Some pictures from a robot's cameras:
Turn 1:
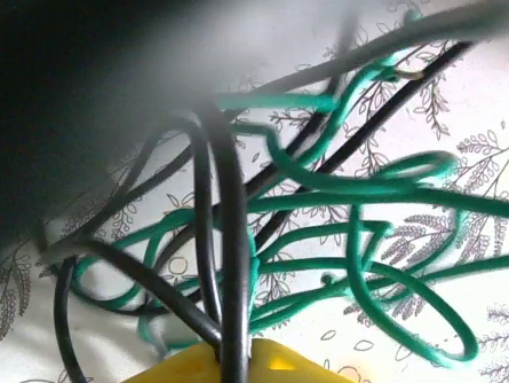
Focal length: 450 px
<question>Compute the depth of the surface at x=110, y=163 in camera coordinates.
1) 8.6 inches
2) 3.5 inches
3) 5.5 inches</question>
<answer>3) 5.5 inches</answer>
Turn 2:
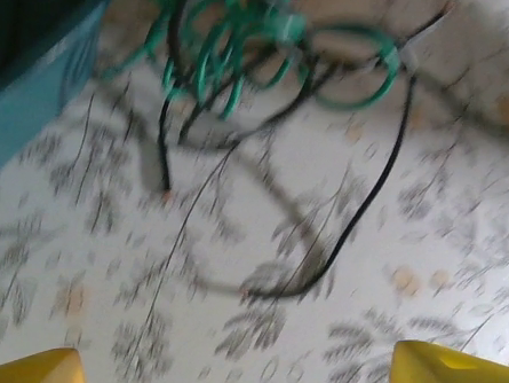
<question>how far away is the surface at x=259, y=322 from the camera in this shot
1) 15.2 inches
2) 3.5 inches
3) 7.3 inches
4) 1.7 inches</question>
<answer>3) 7.3 inches</answer>
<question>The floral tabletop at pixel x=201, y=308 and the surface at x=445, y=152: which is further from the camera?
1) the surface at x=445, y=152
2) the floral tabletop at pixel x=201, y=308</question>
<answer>1) the surface at x=445, y=152</answer>
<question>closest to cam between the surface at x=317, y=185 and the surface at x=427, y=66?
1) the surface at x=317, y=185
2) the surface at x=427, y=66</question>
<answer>1) the surface at x=317, y=185</answer>
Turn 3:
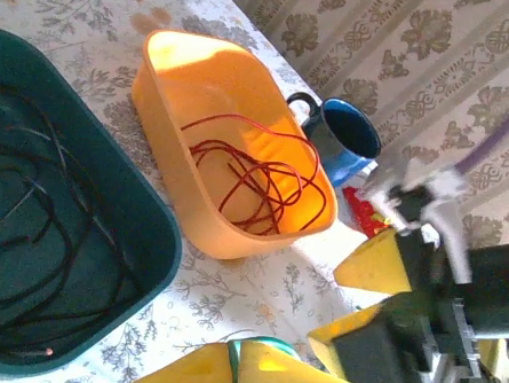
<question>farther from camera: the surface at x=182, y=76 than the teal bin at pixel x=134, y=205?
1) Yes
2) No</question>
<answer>1) Yes</answer>
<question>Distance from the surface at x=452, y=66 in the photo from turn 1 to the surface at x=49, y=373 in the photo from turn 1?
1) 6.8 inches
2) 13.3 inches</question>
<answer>1) 6.8 inches</answer>
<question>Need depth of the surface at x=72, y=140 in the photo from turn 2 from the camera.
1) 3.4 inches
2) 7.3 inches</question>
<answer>2) 7.3 inches</answer>
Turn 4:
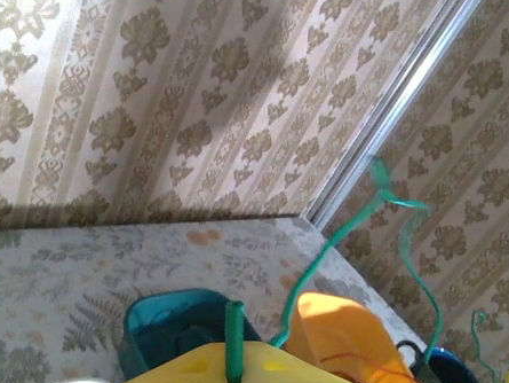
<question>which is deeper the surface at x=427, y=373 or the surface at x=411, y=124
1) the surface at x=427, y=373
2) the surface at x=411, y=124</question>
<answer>2) the surface at x=411, y=124</answer>
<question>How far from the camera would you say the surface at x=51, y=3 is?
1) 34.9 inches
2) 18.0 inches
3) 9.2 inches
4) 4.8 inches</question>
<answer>2) 18.0 inches</answer>
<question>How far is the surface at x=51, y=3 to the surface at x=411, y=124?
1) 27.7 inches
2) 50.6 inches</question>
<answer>1) 27.7 inches</answer>
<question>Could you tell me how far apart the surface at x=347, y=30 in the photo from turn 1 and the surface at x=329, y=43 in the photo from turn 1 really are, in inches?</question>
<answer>0.4 inches.</answer>
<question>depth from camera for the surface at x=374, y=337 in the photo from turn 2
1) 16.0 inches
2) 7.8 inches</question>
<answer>2) 7.8 inches</answer>
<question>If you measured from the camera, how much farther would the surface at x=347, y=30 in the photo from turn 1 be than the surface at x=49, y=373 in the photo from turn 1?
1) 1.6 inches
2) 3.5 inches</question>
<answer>1) 1.6 inches</answer>
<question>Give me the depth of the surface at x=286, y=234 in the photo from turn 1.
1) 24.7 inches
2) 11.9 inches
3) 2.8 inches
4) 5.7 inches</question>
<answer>4) 5.7 inches</answer>
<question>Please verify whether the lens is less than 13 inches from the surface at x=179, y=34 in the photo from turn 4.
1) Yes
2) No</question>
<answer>2) No</answer>
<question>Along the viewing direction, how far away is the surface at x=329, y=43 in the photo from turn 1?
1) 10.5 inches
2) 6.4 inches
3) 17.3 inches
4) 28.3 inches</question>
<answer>2) 6.4 inches</answer>
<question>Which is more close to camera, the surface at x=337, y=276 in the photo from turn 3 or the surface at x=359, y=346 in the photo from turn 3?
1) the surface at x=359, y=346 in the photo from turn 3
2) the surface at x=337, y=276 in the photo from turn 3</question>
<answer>1) the surface at x=359, y=346 in the photo from turn 3</answer>
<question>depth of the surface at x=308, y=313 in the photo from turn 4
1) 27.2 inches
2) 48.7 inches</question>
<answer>1) 27.2 inches</answer>
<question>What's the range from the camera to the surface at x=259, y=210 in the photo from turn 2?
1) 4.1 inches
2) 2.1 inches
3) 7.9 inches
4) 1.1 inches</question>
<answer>3) 7.9 inches</answer>
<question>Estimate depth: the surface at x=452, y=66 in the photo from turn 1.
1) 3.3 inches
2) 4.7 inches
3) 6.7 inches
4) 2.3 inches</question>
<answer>3) 6.7 inches</answer>
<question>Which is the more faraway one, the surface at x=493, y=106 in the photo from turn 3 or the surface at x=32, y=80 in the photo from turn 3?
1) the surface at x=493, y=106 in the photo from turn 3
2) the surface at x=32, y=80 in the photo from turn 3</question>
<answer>1) the surface at x=493, y=106 in the photo from turn 3</answer>
